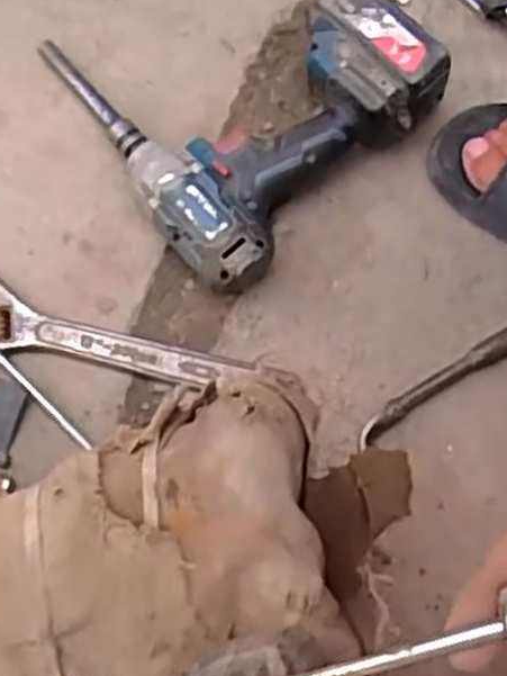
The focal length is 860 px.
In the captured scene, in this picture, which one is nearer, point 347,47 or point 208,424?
point 208,424

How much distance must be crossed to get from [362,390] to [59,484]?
1.012ft

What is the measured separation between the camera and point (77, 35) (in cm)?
68.4

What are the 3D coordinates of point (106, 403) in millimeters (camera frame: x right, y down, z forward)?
(-107, 45, 642)

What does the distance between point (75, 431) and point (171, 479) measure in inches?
10.46

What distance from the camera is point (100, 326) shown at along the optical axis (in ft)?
2.136

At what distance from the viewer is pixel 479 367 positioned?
64.1 centimetres

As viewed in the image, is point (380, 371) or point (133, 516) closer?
point (133, 516)

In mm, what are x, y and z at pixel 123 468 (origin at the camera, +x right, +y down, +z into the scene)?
(-57, 55, 390)

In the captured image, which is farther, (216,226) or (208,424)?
(216,226)

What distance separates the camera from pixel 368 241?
675 mm

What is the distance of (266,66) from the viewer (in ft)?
2.311

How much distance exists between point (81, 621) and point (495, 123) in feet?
1.591

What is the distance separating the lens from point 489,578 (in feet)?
0.997

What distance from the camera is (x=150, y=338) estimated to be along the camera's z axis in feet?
2.143

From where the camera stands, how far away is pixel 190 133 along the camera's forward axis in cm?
68.6

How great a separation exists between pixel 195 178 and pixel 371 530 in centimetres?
28.3

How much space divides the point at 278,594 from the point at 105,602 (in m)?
0.072

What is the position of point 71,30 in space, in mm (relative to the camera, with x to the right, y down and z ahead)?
(-149, -252, 683)

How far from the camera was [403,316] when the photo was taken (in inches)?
25.86

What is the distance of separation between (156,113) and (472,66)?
0.853ft
